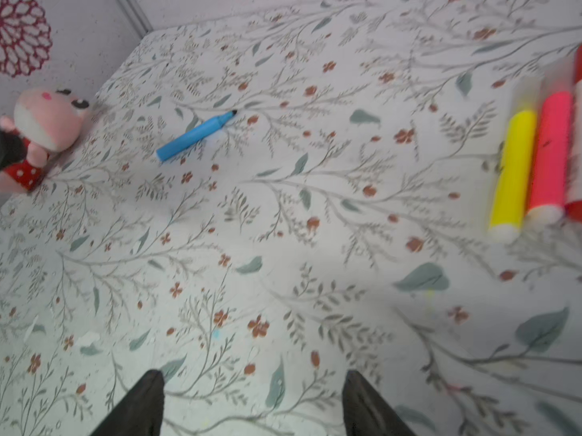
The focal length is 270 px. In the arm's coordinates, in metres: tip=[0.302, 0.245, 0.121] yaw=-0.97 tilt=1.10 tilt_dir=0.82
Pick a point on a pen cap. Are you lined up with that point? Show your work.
Pen cap: at (526, 94)
Going straight down, the gripper lands at: (314, 402)
Gap right in the image ≈ 0.194 m
Gap up in the image ≈ 0.186 m
Image right, in the arm's axes = (cos(yaw), sin(yaw)) = (cos(-0.97), sin(-0.97)) = (0.565, -0.825)
Image up, in the arm's axes = (-sin(yaw), cos(yaw)) = (0.825, 0.565)
Move = gap right × image right + gap up × image up = 0.194 × (0.565, -0.825) + 0.186 × (0.825, 0.565) = (0.263, -0.055) m
Target = tip + move = (0.302, 0.245) + (0.263, -0.055) = (0.565, 0.190) m
Length of the move = √(0.263² + (-0.055)²) = 0.269 m
Lined up (within 0.02 m)? 0.269 ≥ 0.02, so no
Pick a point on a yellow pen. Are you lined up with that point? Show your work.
Yellow pen: at (507, 213)
Going straight down, the gripper lands at: (314, 402)
Gap right in the image ≈ 0.140 m
Gap up in the image ≈ 0.091 m
Image right, in the arm's axes = (cos(yaw), sin(yaw)) = (cos(-0.97), sin(-0.97)) = (0.565, -0.825)
Image up, in the arm's axes = (-sin(yaw), cos(yaw)) = (0.825, 0.565)
Move = gap right × image right + gap up × image up = 0.140 × (0.565, -0.825) + 0.091 × (0.825, 0.565) = (0.154, -0.064) m
Target = tip + move = (0.302, 0.245) + (0.154, -0.064) = (0.456, 0.181) m
Length of the move = √(0.154² + (-0.064)²) = 0.167 m
Lined up (within 0.02 m)? 0.167 ≥ 0.02, so no
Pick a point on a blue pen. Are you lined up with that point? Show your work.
Blue pen: at (214, 123)
Going straight down, the gripper lands at: (314, 402)
Gap right in the image ≈ -0.083 m
Gap up in the image ≈ 0.288 m
Image right, in the arm's axes = (cos(yaw), sin(yaw)) = (cos(-0.97), sin(-0.97)) = (0.565, -0.825)
Image up, in the arm's axes = (-sin(yaw), cos(yaw)) = (0.825, 0.565)
Move = gap right × image right + gap up × image up = -0.083 × (0.565, -0.825) + 0.288 × (0.825, 0.565) = (0.191, 0.231) m
Target = tip + move = (0.302, 0.245) + (0.191, 0.231) = (0.493, 0.476) m
Length of the move = √(0.191² + 0.231²) = 0.300 m
Lined up (within 0.02 m)? 0.300 ≥ 0.02, so no
